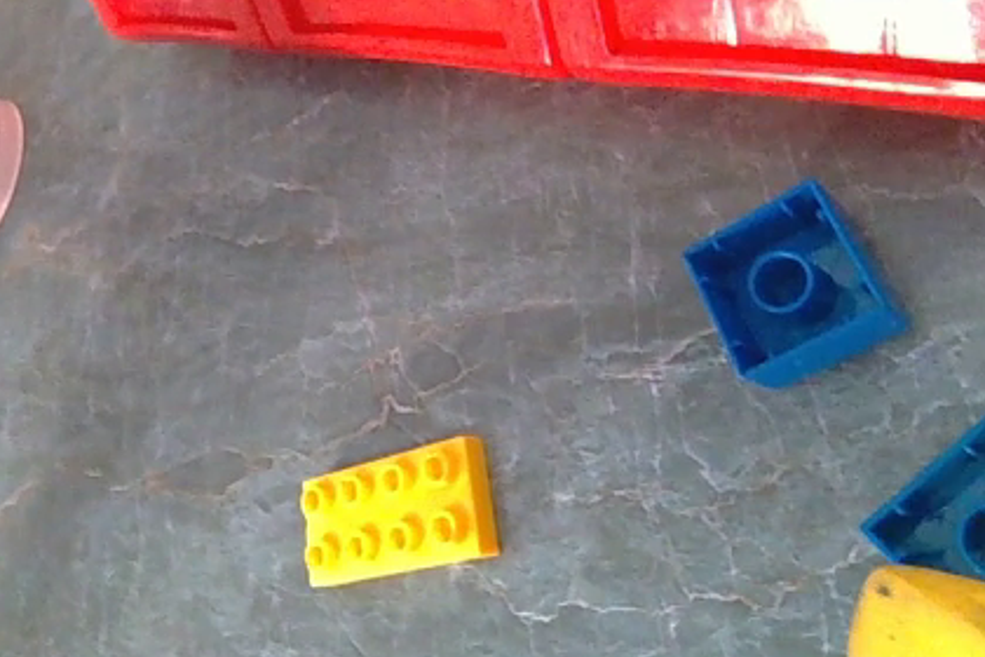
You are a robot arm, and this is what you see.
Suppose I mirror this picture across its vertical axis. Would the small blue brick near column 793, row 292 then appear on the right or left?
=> Left.
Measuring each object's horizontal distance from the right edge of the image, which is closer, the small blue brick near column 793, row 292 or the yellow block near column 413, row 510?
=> The small blue brick.
